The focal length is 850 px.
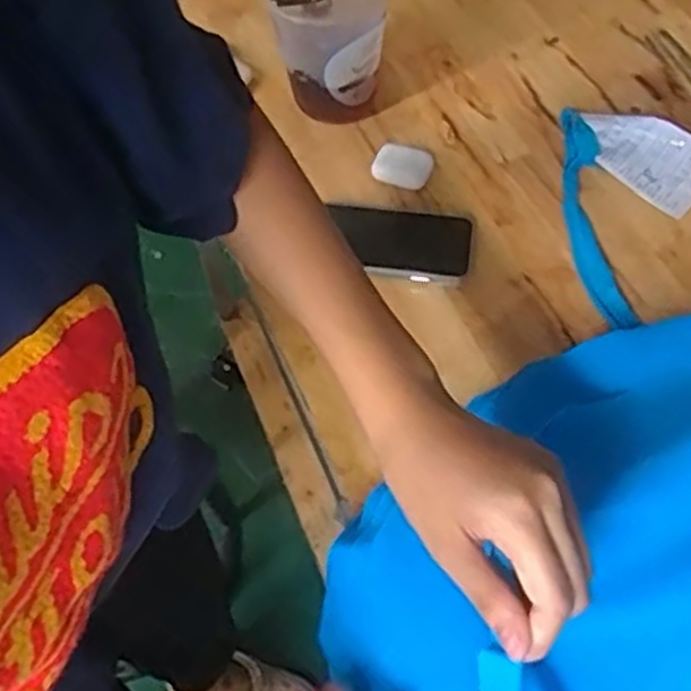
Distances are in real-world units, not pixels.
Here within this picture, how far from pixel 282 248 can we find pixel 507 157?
41.8 centimetres

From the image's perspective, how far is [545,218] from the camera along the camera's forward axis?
2.455 ft

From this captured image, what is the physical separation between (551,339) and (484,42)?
1.246 feet

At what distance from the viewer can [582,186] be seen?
30.58 inches

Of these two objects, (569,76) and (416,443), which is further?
(569,76)

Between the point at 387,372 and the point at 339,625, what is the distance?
0.658 feet

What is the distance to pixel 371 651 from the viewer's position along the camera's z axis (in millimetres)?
519

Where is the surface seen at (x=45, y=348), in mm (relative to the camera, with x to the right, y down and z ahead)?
(-101, 1, 293)

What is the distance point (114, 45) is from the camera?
0.321 metres

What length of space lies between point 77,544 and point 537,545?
0.191 meters

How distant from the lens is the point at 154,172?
35.6 cm

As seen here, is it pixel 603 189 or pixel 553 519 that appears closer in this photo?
pixel 553 519

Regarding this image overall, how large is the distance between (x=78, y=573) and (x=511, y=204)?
52.5 cm

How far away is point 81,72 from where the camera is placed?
311 mm

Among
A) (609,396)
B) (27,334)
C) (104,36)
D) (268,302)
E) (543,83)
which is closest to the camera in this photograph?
(27,334)

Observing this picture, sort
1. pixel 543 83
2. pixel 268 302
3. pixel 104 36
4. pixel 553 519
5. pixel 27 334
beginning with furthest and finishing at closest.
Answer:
pixel 543 83, pixel 268 302, pixel 553 519, pixel 104 36, pixel 27 334

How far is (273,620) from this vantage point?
1395 mm

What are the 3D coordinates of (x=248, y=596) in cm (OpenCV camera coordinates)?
(-15.6, 40.3, 141.4)

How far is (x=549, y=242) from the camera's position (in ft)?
2.407

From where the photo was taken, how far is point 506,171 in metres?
0.783

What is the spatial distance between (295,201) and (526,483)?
189 mm

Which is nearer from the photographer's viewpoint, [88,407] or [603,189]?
[88,407]

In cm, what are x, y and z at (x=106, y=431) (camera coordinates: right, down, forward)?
(-9.4, 3.3, 34.2)
